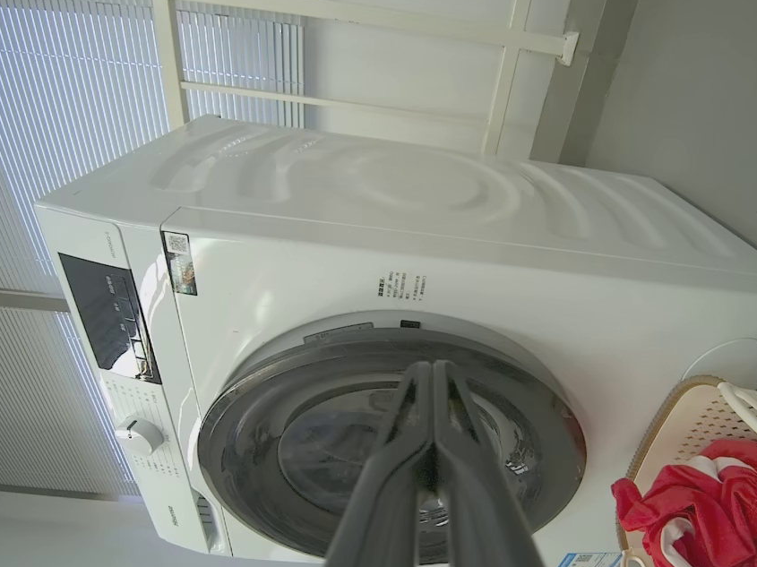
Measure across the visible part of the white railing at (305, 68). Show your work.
Actual size: about 84.4 cm
Edge pixels: (162, 68), (514, 68)
Size in pixels = 514 - 162 = 352 px
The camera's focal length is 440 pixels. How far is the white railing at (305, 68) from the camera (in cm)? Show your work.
Distance from the camera = focal length * actual size / size in pixels = 440 * 84.4 / 352 = 105.5 cm
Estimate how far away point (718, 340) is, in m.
0.471
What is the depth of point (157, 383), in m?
0.527
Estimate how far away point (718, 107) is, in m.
0.644
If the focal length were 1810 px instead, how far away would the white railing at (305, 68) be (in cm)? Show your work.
Distance from the camera = focal length * actual size / size in pixels = 1810 * 84.4 / 352 = 434.0 cm
